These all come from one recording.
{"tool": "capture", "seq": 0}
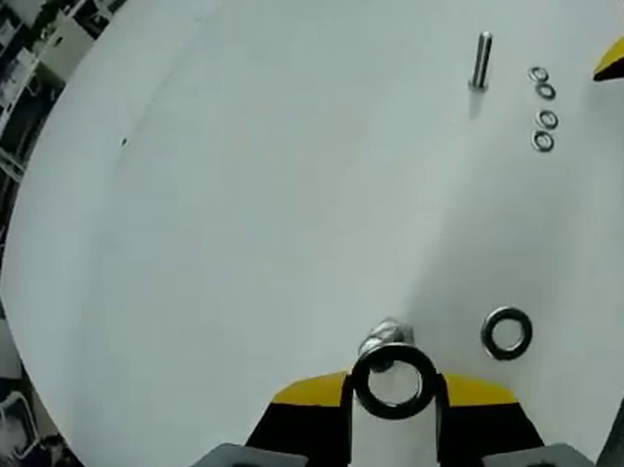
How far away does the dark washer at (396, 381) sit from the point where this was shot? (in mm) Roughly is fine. 196
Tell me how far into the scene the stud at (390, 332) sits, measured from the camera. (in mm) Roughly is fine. 192
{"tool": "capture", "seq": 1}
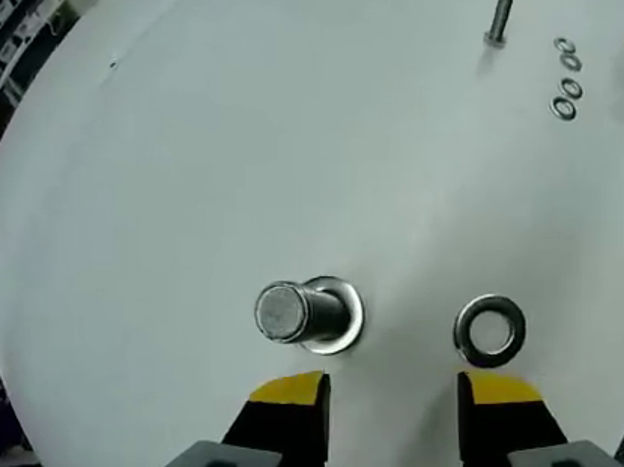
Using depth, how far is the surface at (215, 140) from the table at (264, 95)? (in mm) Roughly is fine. 47
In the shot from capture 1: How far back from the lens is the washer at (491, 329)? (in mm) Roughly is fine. 131
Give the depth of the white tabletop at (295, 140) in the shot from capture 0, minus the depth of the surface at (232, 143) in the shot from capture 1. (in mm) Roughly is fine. 65
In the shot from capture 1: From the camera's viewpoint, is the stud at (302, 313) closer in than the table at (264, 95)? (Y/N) Y.
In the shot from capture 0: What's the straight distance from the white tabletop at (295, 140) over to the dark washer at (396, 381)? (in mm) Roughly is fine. 210
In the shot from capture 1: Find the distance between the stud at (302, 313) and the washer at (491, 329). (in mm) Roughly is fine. 99
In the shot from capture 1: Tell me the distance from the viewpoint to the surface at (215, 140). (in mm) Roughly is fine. 212
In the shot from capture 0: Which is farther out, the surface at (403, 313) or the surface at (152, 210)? surface at (152, 210)
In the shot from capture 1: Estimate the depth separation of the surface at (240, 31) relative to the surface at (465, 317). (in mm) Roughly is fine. 112
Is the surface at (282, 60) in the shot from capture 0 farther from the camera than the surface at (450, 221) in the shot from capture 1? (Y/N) Y.
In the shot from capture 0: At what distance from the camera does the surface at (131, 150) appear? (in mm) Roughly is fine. 365
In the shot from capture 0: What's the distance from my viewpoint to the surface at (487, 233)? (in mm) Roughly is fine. 197
